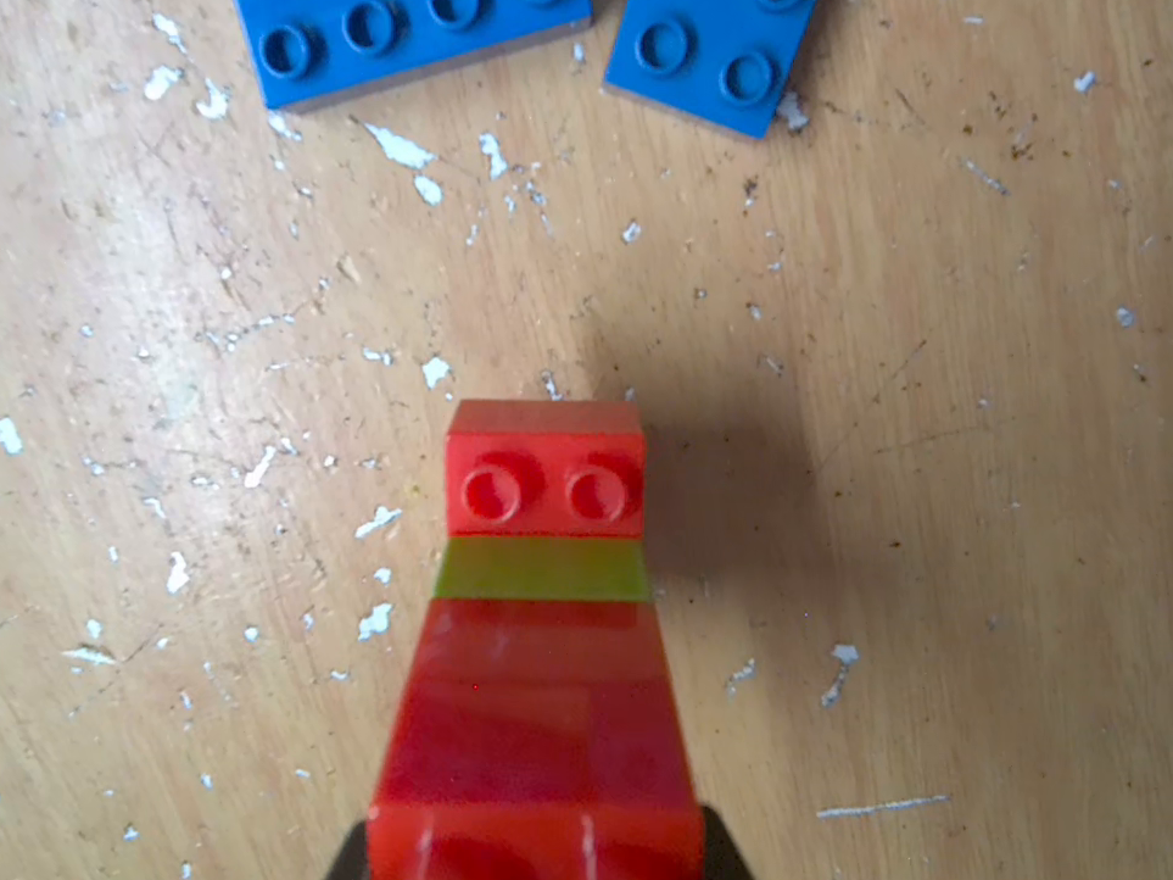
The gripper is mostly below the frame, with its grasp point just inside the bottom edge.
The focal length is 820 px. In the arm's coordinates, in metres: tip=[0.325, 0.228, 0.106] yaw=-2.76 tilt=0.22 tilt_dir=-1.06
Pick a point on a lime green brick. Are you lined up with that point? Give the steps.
Lime green brick: pixel (576, 571)
Where the gripper would land: (510, 862)
Gap right in the picture ~ 0.009 m
Gap up in the picture ~ 0.021 m
Picture right, in the arm's axes = (cos(yaw), sin(yaw)) = (cos(-2.76), sin(-2.76)) = (-0.928, -0.372)
Picture up, in the arm's axes = (-sin(yaw), cos(yaw)) = (0.372, -0.928)
Move = gap right * picture right + gap up * picture up = 0.009 * (-0.928, -0.372) + 0.021 * (0.372, -0.928) = (-0.001, -0.023) m
New position = tip + move = (0.325, 0.228) + (-0.001, -0.023) = (0.324, 0.205) m
Distance to move = sqrt((-0.001)**2 + (-0.023)**2) = 0.023 m
Lined up (within 0.02 m)? 0.023 >= 0.02, so no
